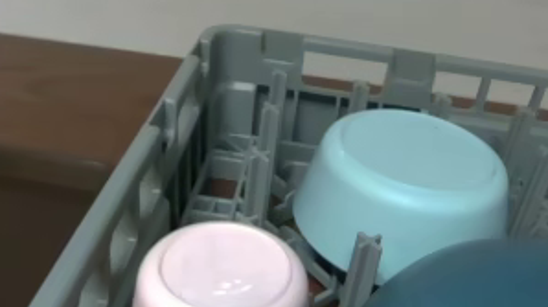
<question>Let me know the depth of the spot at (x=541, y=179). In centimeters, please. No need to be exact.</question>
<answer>43 centimeters.</answer>
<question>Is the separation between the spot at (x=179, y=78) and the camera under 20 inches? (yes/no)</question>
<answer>Yes.</answer>
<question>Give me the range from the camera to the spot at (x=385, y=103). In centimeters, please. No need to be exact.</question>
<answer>44 centimeters.</answer>
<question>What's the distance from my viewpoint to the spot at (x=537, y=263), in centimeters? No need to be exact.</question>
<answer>21 centimeters.</answer>
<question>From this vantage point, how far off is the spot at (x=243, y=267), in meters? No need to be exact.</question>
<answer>0.20 meters.</answer>
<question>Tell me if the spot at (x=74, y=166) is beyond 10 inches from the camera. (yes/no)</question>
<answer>Yes.</answer>
